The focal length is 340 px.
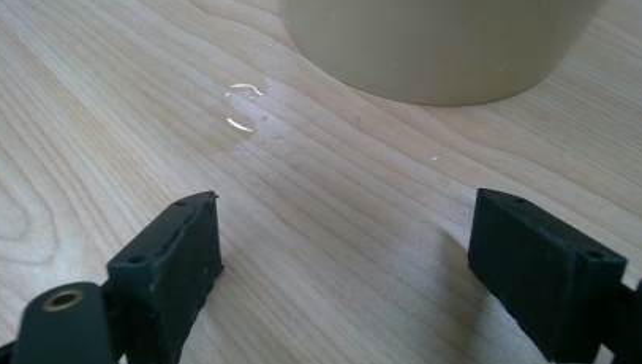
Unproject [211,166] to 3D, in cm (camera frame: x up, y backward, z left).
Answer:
(0.5, -11.9, 3.8)

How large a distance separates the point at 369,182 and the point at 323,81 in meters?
0.05

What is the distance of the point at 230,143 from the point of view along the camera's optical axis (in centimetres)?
12.4

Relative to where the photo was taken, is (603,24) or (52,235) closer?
(52,235)

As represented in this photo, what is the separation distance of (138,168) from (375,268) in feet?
0.28

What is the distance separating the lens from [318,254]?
0.10 m

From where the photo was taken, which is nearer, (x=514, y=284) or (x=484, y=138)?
(x=514, y=284)

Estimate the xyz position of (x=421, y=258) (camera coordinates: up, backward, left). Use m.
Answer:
(-0.023, -0.104, -0.030)

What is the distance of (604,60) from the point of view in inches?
5.83

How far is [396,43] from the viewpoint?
0.12 meters

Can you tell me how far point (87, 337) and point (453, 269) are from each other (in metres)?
0.09

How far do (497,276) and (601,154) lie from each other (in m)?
0.08

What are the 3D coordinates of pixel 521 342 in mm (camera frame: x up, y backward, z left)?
(-43, -92, -54)

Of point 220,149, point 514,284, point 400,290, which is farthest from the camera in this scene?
point 220,149

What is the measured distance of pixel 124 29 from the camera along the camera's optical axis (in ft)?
0.51

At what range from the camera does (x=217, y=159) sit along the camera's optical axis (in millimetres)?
120

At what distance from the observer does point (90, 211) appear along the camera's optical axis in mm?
109

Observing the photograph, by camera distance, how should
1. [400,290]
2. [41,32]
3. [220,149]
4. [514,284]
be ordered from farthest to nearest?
[41,32]
[220,149]
[400,290]
[514,284]

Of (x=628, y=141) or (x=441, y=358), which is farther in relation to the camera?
(x=628, y=141)

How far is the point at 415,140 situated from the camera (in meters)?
0.13

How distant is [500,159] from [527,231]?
0.06m

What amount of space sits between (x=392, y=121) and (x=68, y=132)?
0.397 feet

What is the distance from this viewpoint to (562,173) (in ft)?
0.39
